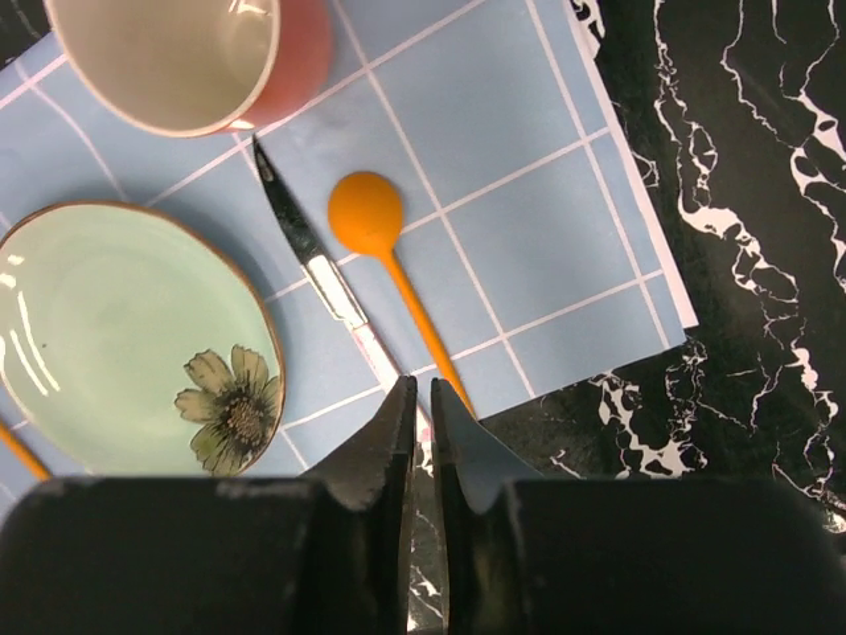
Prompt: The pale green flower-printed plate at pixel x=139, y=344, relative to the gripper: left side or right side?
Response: The answer is left.

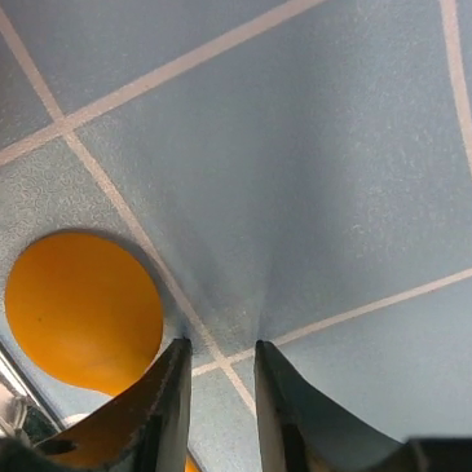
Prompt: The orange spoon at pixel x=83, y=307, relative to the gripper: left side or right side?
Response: The answer is left.

